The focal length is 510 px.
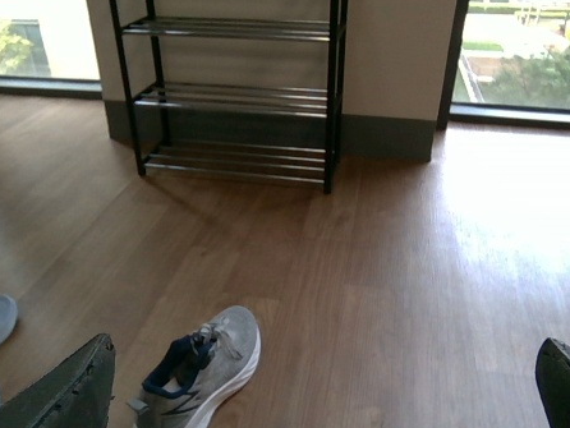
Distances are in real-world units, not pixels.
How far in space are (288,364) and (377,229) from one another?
438 millimetres

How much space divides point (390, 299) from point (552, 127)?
1083 millimetres

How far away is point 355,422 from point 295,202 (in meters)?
0.62

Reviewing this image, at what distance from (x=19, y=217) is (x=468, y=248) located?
3.212 ft

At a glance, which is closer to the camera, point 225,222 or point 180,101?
point 225,222

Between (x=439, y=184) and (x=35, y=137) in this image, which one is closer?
(x=439, y=184)

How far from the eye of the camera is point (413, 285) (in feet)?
3.02

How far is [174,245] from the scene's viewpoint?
1.04m

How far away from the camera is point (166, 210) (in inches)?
46.31

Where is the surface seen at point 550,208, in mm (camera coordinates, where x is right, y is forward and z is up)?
(616, 1179, 12)

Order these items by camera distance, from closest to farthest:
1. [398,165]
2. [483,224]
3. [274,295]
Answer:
1. [274,295]
2. [483,224]
3. [398,165]

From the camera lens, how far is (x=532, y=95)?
171.7cm

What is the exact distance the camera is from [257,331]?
753 millimetres

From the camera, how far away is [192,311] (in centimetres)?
86.2

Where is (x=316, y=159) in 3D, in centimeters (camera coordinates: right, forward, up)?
(8.6, 141.1, 15.0)

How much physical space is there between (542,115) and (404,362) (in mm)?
1233

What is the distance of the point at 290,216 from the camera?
1.14 meters

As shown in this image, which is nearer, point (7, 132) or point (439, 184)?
point (439, 184)

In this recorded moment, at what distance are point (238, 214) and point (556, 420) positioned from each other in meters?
1.08

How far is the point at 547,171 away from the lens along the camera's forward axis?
1353 millimetres

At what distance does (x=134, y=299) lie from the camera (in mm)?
890

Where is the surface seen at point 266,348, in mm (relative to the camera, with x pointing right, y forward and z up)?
(-29, 781, -208)

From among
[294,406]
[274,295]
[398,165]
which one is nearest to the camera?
[294,406]
